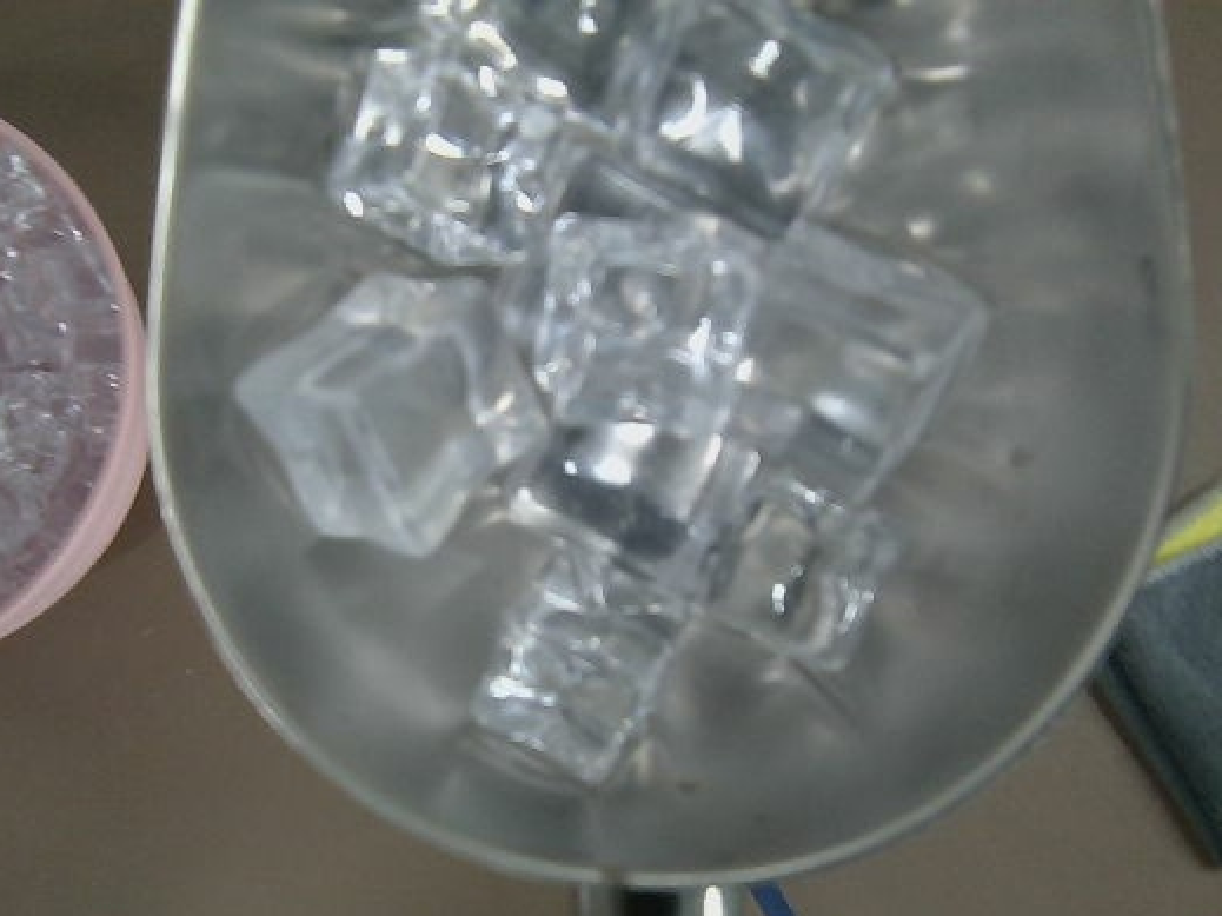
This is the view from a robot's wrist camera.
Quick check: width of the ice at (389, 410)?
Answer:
Approx. 1.5 inches
